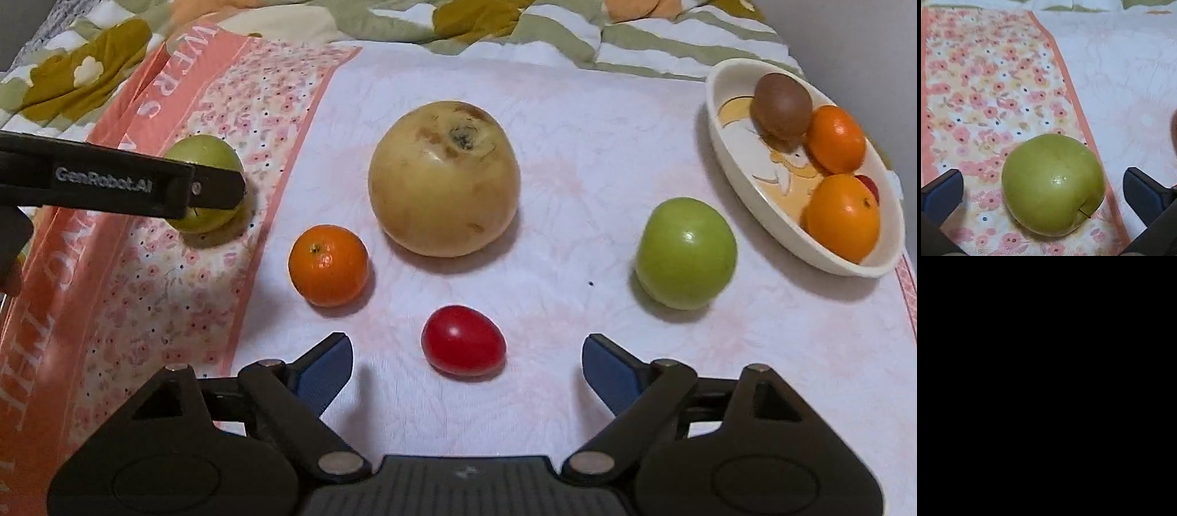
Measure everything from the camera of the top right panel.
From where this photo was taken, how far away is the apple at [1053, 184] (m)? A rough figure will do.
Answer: The camera is 0.14 m from the apple at [1053, 184].
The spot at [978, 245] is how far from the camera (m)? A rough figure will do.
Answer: The spot at [978, 245] sits about 0.16 m away.
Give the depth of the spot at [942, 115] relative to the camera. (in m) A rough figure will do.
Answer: 0.20 m from the camera.
